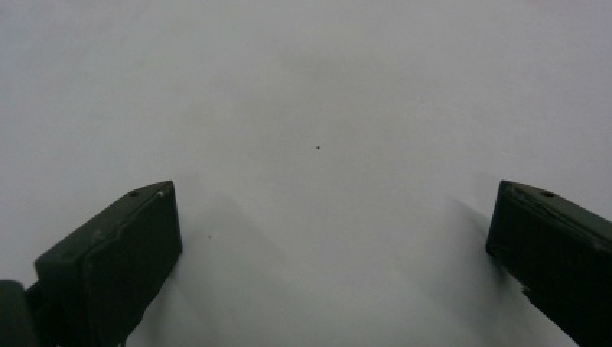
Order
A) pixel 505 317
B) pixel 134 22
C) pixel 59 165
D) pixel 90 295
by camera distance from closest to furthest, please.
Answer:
1. pixel 90 295
2. pixel 505 317
3. pixel 59 165
4. pixel 134 22

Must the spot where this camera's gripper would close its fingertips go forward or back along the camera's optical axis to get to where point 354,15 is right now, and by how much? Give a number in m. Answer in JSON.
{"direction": "forward", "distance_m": 0.027}

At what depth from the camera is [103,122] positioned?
11.5cm

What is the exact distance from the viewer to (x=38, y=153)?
11.0 centimetres

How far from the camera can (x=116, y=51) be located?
131 millimetres

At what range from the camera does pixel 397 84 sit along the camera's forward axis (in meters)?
0.122

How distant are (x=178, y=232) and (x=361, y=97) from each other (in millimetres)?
80

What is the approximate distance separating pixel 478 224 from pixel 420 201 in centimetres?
1.9

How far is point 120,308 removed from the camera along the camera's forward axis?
6.2cm

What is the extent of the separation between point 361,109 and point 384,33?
4.2 cm

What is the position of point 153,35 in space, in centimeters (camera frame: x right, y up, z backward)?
(-6.5, 6.0, -13.5)

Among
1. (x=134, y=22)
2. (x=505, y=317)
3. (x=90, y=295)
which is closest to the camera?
(x=90, y=295)

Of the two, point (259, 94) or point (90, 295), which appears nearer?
point (90, 295)

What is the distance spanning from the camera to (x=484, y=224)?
0.097 metres

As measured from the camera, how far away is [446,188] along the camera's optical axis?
103 mm

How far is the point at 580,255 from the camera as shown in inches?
2.38

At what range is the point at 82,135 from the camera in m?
0.113

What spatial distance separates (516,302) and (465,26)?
0.112m

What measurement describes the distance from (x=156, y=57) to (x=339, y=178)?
0.302 feet

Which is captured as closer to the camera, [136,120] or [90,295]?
[90,295]

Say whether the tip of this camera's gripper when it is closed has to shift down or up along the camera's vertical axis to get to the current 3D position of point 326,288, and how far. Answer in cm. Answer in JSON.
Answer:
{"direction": "down", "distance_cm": 2.4}

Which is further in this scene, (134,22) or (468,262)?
(134,22)

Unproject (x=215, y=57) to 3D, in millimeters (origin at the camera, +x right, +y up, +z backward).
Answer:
(-37, 48, -129)

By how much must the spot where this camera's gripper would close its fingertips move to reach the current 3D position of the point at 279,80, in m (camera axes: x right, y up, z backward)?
(-0.019, 0.045, -0.011)

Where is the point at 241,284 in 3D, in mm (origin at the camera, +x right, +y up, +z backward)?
(-18, -32, -90)

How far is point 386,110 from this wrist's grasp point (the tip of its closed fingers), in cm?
3.8
